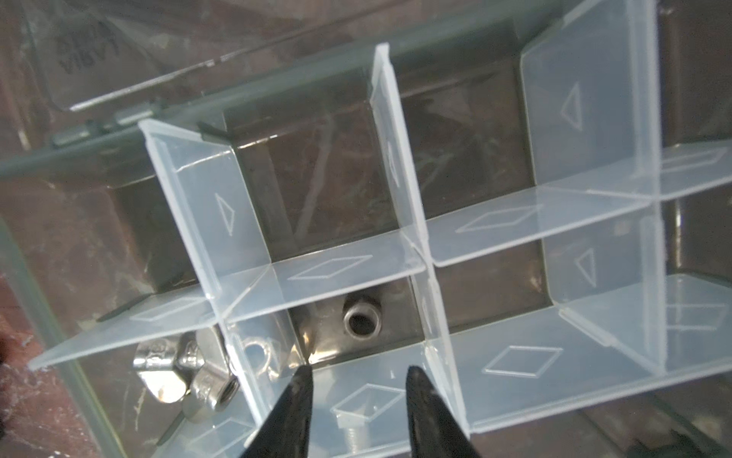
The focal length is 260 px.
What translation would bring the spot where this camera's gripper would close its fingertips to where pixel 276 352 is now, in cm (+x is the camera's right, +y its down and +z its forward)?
(-3.6, 0.2, 2.5)

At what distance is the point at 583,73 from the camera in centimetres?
9.4

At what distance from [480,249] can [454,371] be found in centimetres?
4.2

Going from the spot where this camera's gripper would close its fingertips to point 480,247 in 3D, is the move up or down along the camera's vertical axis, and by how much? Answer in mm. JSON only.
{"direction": "up", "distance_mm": 45}

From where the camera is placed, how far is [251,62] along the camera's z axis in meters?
0.123

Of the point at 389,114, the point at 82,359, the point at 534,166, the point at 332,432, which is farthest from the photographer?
the point at 82,359

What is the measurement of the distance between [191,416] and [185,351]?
0.123 feet

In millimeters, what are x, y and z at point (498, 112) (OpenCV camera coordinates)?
(71, -55, 128)

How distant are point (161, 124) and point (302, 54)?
7.3 cm

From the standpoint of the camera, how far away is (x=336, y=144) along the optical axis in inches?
5.13

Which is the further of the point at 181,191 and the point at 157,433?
the point at 157,433

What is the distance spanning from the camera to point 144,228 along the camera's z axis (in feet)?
0.453

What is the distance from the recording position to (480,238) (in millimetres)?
90

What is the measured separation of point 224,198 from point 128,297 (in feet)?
0.324

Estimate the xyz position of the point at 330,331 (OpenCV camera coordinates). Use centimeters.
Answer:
(-1.5, 5.5, 15.0)

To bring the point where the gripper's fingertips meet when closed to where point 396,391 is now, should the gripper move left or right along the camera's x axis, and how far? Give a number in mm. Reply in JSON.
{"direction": "right", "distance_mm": 20}

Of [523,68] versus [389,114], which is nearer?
[389,114]

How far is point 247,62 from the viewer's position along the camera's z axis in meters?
0.123

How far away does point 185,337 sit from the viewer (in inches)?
5.08

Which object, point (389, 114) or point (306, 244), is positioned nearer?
point (389, 114)

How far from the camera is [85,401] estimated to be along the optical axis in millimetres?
161

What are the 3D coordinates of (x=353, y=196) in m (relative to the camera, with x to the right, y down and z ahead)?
(-0.002, -0.017, 0.136)

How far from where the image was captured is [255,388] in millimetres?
95

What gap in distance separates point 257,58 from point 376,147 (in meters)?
0.069

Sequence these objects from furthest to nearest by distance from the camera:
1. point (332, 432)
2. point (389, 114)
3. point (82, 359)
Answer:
1. point (82, 359)
2. point (332, 432)
3. point (389, 114)

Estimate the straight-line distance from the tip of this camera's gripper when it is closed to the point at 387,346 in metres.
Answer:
0.061

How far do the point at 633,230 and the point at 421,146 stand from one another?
85mm
